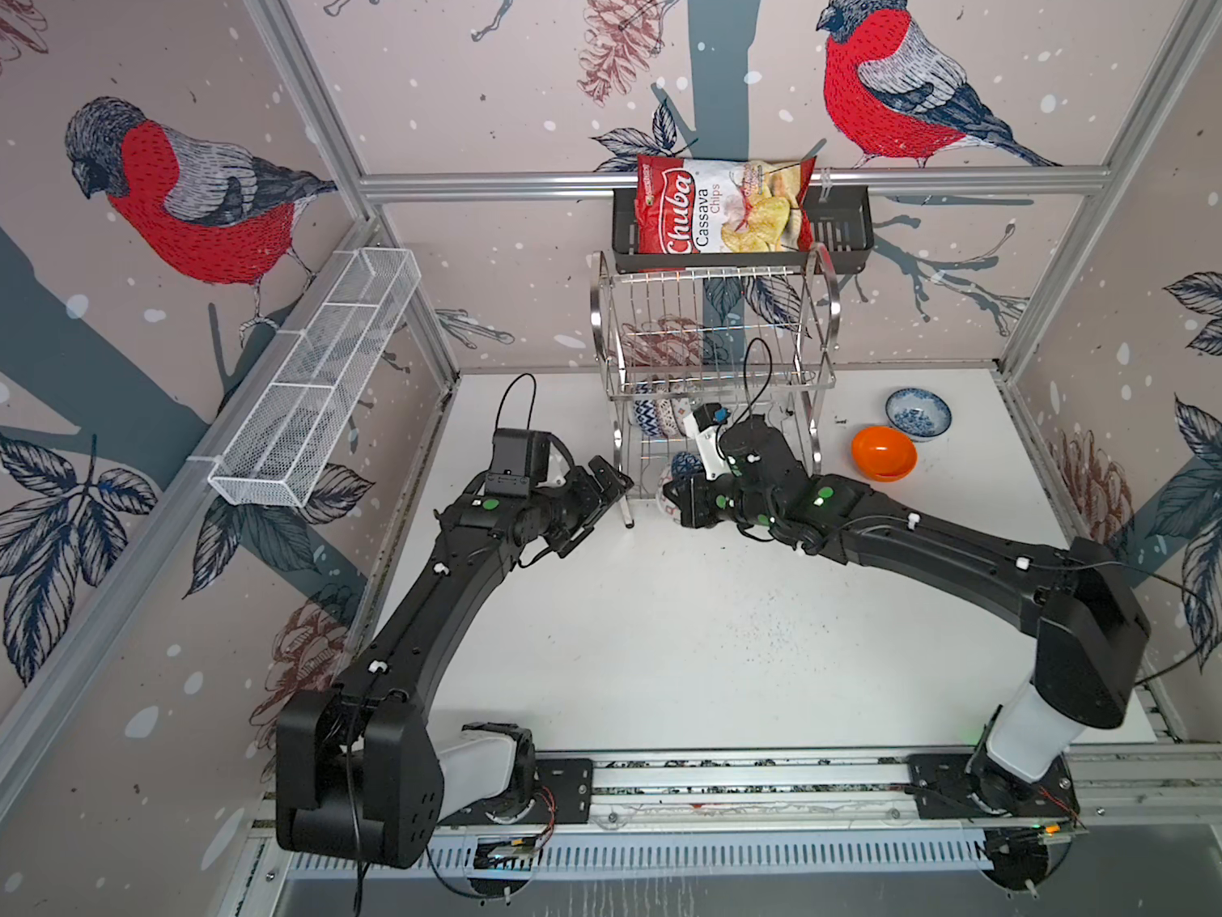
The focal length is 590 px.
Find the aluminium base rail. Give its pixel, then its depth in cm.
(653, 816), 72.9 cm
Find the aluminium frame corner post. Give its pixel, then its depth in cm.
(292, 44), 79.5 cm
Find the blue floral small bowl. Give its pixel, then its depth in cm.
(921, 413), 114.5 cm
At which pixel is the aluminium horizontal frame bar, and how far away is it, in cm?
(825, 179), 93.7 cm
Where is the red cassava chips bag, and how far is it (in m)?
(684, 207), 0.908 m
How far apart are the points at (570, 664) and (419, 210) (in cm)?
79.5
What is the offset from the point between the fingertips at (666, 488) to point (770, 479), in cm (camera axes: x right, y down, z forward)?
12.0, -3.1, -18.4
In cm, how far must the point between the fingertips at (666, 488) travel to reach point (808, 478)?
22.8
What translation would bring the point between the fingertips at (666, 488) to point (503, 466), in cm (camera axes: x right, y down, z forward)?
-17.1, -4.2, -15.1
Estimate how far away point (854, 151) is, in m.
0.962
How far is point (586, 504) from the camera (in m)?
0.743
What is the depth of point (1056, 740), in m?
0.553
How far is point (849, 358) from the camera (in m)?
1.293
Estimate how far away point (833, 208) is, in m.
0.965
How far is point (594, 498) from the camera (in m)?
0.738
